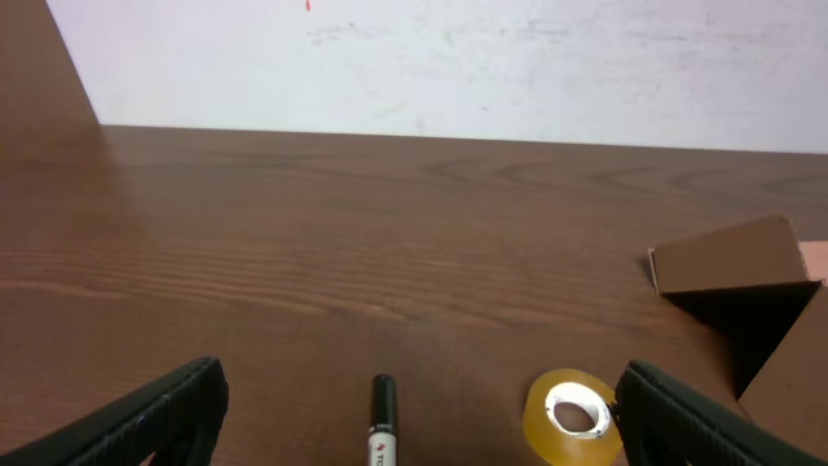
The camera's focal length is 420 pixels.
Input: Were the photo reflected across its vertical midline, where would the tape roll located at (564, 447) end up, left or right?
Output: left
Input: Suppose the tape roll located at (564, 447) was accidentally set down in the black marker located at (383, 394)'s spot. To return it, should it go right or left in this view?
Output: right
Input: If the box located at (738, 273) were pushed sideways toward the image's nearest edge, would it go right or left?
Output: right
